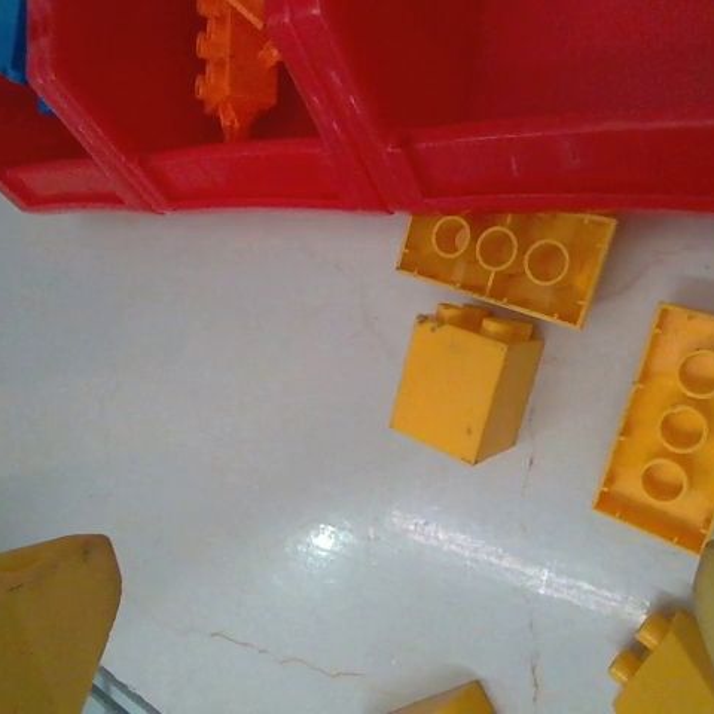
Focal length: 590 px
Toward the yellow block near (536,264) in the image: is the red tray near (496,104) moved up or down? Answer: down
Is a rightward move of the red tray near (496,104) required to bring it in line with the stationary gripper? (yes/no) Answer: no
The gripper won't move. Which way, right or left in this image, does the yellow block near (536,264) have to travel to get in line with it? Answer: left
